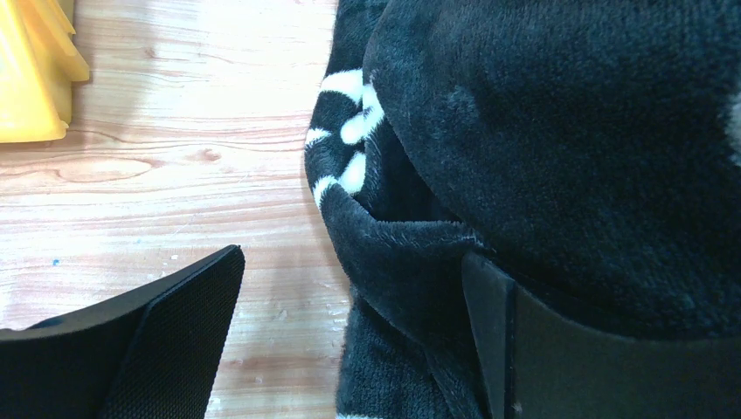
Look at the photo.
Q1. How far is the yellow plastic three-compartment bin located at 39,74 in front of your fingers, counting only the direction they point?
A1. 6.2 centimeters

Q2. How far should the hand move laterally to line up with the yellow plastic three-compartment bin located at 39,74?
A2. 13.2 centimeters left

